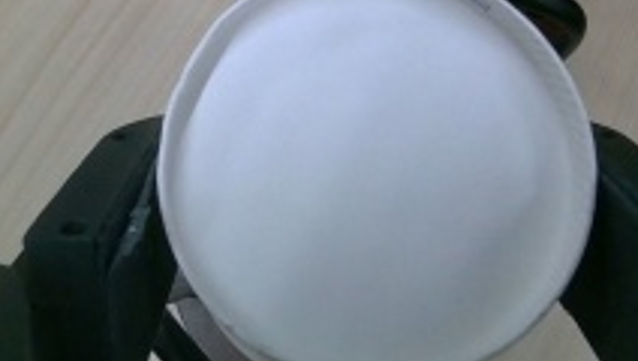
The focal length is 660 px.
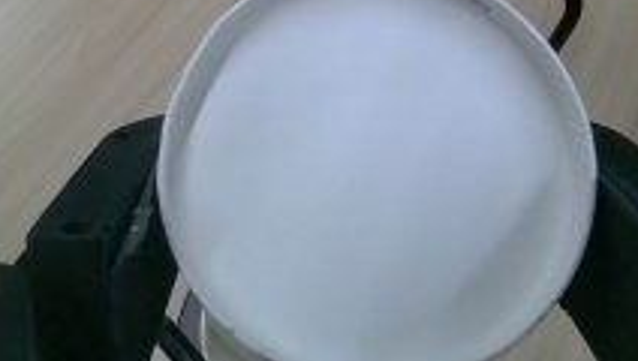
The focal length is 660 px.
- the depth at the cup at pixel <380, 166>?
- 80 mm
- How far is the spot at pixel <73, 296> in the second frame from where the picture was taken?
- 70 mm
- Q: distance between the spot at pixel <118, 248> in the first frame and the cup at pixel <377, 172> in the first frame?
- 32 mm
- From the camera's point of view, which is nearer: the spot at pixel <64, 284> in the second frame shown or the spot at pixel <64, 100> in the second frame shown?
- the spot at pixel <64, 284> in the second frame shown
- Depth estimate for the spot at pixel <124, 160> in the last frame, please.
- 85 mm
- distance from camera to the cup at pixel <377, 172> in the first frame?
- 80 mm
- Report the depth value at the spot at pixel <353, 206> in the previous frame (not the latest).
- 79 mm
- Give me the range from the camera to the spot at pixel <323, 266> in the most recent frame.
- 79 mm
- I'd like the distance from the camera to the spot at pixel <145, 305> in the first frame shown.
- 82 mm
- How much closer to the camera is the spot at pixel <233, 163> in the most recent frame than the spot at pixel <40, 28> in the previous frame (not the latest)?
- 188 mm
